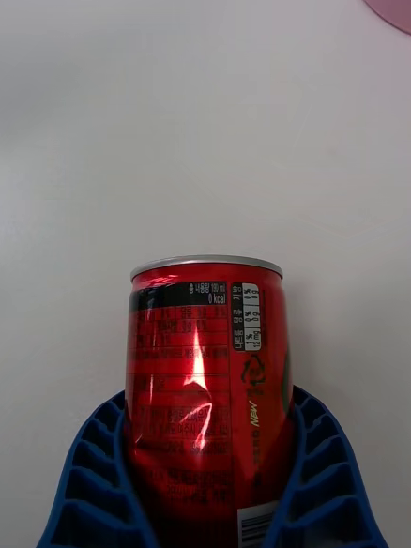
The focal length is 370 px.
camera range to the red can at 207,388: 102 mm
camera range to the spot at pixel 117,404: 127 mm
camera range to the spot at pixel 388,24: 211 mm
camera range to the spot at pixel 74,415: 155 mm
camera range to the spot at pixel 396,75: 197 mm
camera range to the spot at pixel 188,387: 103 mm
